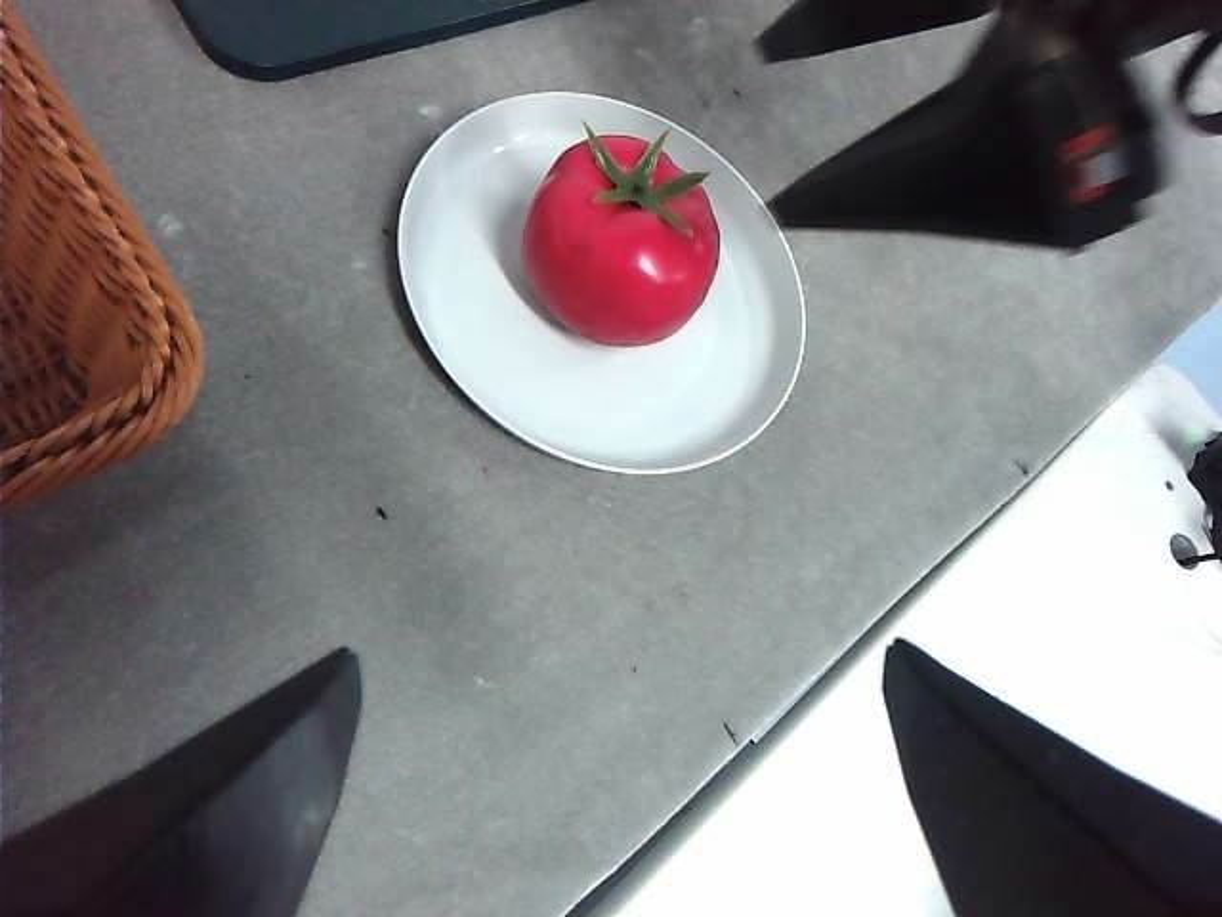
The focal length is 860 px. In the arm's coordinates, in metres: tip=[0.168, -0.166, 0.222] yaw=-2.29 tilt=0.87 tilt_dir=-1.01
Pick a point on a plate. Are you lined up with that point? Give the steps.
Plate: at (480, 308)
Spot straight below the gripper: (441, 800)
Offset right in the picture ≈ -0.002 m
Offset up in the picture ≈ 0.192 m
Picture right, in the arm's axes = (cos(yaw), sin(yaw)) = (cos(-2.29), sin(-2.29)) = (-0.659, -0.752)
Picture up, in the arm's axes = (-sin(yaw), cos(yaw)) = (0.752, -0.659)
Move = offset right * picture right + offset up * picture up = -0.002 * (-0.659, -0.752) + 0.192 * (0.752, -0.659) = (0.146, -0.125) m
Target = tip + move = (0.168, -0.166) + (0.146, -0.125) = (0.314, -0.291) m
Length of the move = sqrt(0.146^2 + (-0.125)^2) = 0.192 m
Lined up (within 0.02 m)? 0.192 >= 0.02, so no
